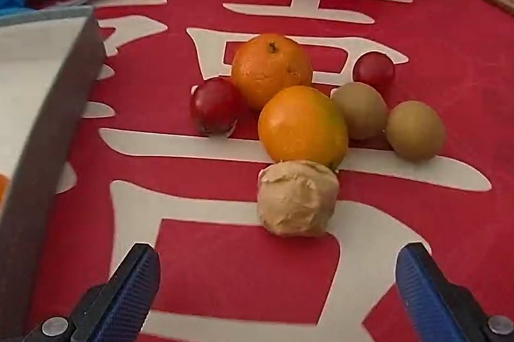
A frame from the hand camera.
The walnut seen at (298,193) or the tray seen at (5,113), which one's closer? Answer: The walnut.
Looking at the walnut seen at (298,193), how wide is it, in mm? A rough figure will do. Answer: 27 mm.
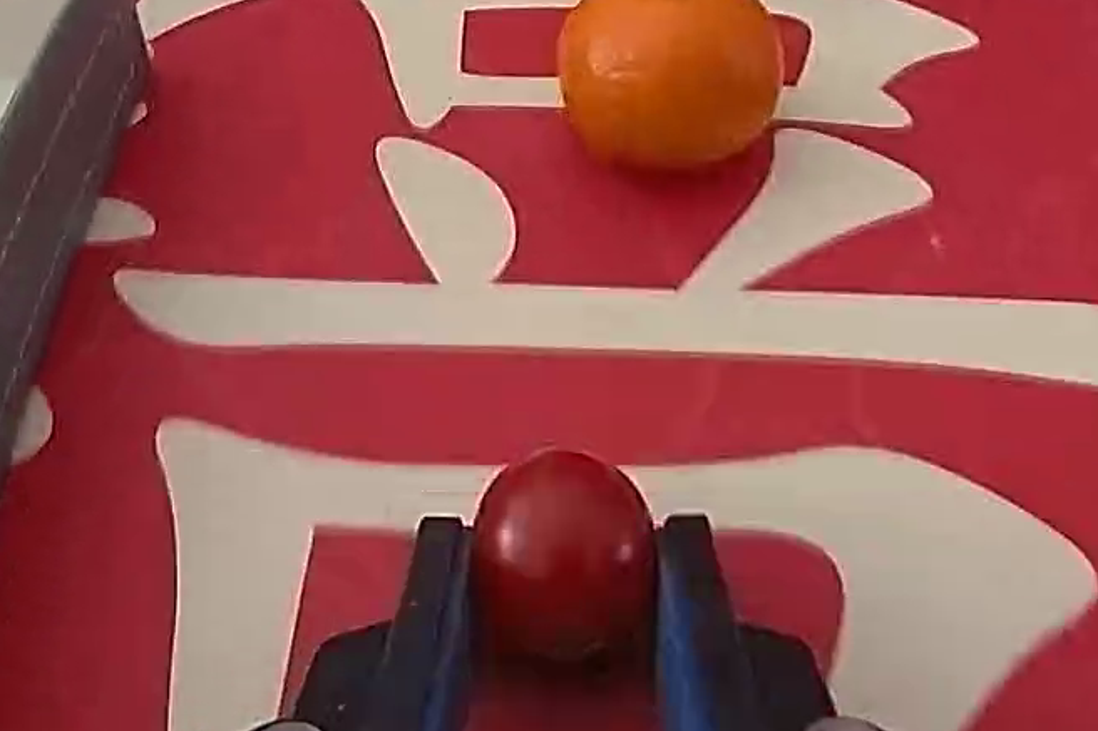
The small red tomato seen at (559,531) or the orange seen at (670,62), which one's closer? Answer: The small red tomato.
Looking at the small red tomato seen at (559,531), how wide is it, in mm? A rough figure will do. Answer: 20 mm.
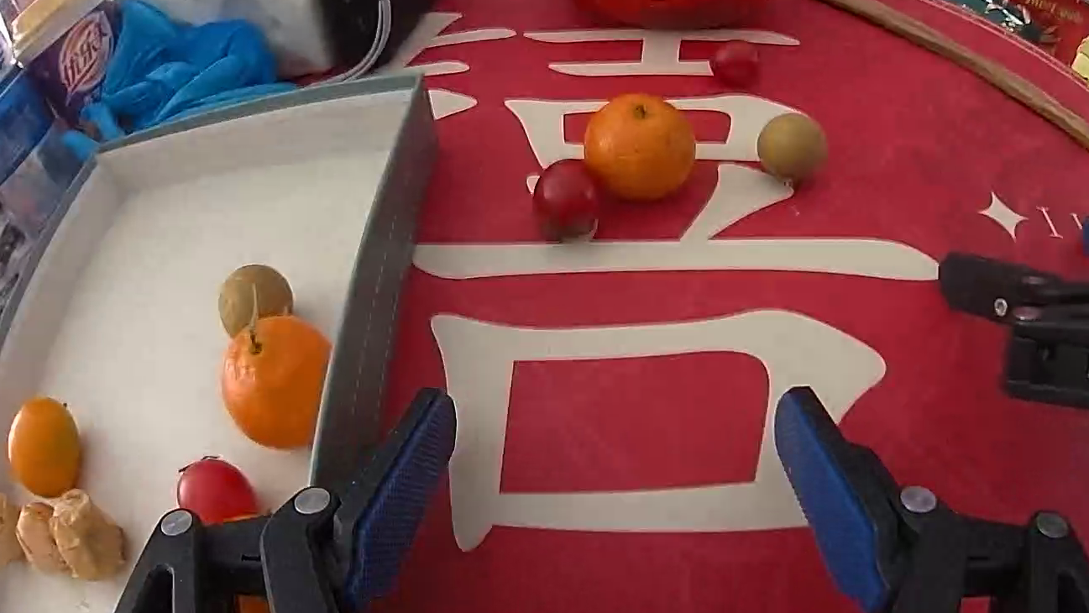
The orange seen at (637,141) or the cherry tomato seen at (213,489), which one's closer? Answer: The cherry tomato.
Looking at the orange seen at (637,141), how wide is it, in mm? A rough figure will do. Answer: 36 mm.
